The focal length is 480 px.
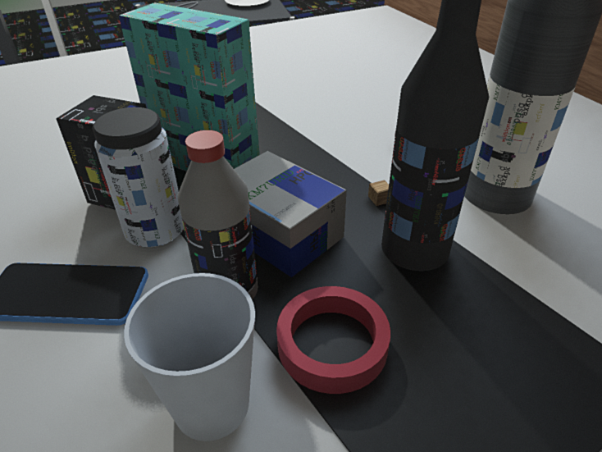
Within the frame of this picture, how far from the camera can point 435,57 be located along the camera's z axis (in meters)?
0.392

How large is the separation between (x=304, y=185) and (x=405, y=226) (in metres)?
0.117

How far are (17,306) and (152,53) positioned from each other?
319 millimetres

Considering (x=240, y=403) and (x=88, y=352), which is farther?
(x=88, y=352)

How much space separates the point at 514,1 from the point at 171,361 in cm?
46.4

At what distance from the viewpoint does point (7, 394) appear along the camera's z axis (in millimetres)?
412

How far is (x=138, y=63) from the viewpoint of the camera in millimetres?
597

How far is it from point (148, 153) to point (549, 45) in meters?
0.404

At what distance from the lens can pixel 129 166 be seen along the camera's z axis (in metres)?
0.474

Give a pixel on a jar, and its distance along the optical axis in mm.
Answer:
[139,175], 483 mm

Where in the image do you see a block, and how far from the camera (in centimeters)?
[378,192], 59.1 centimeters

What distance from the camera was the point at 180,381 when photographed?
0.993ft

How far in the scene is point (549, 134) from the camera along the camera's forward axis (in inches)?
20.76

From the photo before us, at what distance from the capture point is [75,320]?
1.526ft

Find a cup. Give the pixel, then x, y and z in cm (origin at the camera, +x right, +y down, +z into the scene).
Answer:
(193, 340), at (-8.9, 9.5, 39.6)

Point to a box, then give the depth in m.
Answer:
[291,212], 0.487 m

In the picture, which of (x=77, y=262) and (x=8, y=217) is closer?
(x=77, y=262)

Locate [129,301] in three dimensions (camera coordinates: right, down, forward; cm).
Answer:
(-17.1, 7.6, 48.1)

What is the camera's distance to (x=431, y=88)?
0.397m

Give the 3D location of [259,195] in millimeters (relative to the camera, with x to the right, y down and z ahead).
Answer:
(-44, -32, 510)

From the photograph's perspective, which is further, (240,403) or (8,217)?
(8,217)
